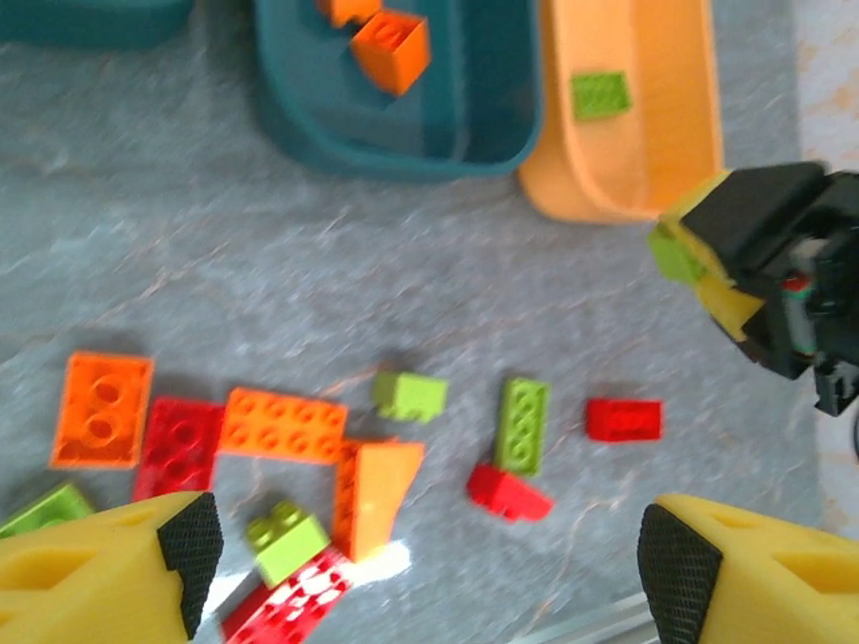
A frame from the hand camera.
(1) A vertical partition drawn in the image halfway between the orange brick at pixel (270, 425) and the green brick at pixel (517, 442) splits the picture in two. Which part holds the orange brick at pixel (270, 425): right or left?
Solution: left
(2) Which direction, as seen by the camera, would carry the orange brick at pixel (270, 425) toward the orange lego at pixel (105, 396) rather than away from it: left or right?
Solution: left
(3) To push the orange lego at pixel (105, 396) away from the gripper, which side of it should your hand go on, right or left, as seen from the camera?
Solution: right
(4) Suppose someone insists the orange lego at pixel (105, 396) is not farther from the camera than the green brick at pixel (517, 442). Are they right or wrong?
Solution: right
